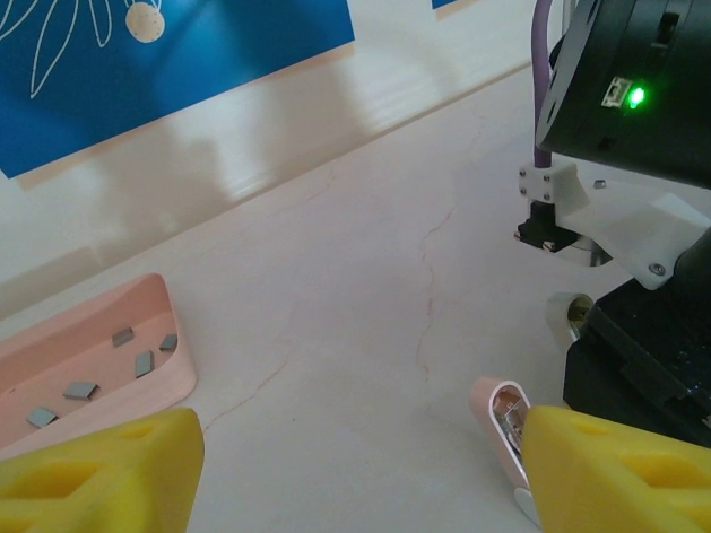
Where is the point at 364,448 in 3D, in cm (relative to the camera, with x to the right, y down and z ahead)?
(0.6, 11.1, 27.1)

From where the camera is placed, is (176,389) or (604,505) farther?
(176,389)

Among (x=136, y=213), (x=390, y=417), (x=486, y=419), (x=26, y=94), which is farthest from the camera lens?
(x=136, y=213)

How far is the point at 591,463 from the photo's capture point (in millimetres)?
67

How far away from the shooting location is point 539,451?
86mm

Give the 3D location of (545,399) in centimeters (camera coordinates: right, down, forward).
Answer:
(11.5, 8.0, 26.8)

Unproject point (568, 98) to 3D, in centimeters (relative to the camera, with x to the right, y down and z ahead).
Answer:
(5.6, -4.4, 11.5)

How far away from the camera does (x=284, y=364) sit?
0.338 metres

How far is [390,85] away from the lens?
616 millimetres

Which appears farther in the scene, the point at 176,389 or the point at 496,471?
the point at 176,389

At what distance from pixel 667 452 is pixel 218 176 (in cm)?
54.7

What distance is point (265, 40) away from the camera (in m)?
0.509

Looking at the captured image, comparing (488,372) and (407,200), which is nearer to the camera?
(488,372)

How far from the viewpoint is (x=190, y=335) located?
1.277 feet

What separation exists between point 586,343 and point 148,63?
0.483 metres

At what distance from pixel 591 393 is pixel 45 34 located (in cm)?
52.7

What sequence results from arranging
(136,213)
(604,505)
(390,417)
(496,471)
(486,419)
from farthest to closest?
(136,213), (390,417), (496,471), (486,419), (604,505)

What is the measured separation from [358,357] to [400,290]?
74 mm

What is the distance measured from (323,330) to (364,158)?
0.977 feet

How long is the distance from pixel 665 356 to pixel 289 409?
0.224 m

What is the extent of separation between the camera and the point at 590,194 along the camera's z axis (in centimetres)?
20.2

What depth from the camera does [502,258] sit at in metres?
0.374

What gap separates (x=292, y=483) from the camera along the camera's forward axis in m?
0.264
